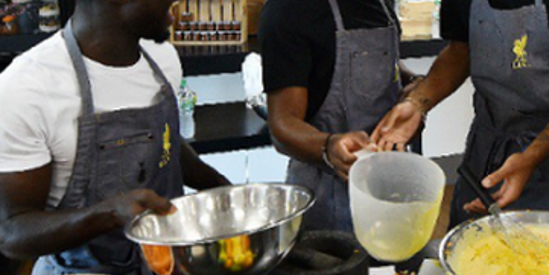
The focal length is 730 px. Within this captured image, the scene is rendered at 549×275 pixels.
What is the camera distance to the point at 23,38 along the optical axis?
470 cm

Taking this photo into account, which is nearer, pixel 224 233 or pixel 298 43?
pixel 224 233

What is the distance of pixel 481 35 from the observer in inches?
98.4

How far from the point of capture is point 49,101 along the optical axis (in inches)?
75.2

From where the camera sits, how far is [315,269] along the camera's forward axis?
1579mm

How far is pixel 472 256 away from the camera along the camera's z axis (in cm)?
170

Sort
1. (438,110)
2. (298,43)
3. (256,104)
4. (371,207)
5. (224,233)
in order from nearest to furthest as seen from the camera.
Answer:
1. (371,207)
2. (224,233)
3. (298,43)
4. (256,104)
5. (438,110)

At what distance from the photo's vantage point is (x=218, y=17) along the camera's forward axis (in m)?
4.96

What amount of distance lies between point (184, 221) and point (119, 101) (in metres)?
0.45

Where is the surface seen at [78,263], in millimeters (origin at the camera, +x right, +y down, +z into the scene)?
(-499, 326, 2038)

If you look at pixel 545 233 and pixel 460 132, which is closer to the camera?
pixel 545 233

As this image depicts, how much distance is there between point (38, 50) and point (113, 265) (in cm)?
58

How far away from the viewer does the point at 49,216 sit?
180cm

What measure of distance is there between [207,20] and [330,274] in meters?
3.62

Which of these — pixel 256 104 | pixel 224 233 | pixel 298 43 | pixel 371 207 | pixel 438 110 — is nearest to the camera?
pixel 371 207

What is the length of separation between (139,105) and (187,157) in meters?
0.31

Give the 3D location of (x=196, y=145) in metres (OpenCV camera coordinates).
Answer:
(-0.37, 0.04, 3.68)

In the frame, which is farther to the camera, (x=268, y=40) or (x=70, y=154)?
(x=268, y=40)

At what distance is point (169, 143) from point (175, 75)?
0.86ft

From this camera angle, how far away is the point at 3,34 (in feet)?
16.0

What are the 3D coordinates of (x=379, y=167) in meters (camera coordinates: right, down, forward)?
(0.25, 0.07, 1.78)

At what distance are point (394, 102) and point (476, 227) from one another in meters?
0.95

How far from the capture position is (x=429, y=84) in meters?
2.59
